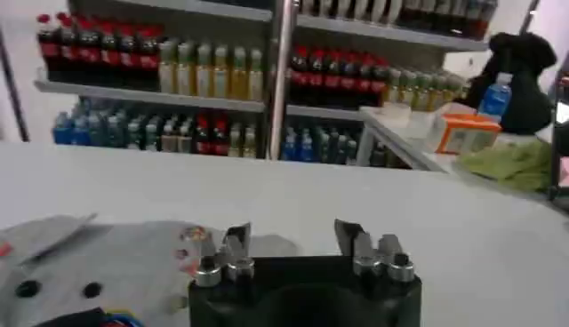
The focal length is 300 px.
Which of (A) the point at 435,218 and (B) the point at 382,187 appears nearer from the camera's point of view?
(A) the point at 435,218

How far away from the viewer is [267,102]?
3.995ft

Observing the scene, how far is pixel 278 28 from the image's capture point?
104.3cm

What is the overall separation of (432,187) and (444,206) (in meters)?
0.072

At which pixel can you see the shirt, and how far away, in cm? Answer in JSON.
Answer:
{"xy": [115, 266], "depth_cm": 29.0}

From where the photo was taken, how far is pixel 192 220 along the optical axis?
1.222 ft

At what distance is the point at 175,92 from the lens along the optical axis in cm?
121.7

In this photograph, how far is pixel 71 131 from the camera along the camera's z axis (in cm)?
122.9

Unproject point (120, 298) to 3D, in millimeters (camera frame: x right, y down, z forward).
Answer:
(-149, 115, 259)

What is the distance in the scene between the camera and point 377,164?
143.8cm

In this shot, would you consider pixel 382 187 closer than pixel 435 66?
Yes

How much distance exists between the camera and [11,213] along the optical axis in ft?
1.110

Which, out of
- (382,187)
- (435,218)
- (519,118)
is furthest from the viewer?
(519,118)

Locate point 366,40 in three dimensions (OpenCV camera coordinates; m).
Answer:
(0.399, -0.652, 1.487)

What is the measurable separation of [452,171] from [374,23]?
84.3 centimetres

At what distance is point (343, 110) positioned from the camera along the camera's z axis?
129.6cm

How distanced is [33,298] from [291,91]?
1.143 meters

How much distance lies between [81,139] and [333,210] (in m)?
1.237
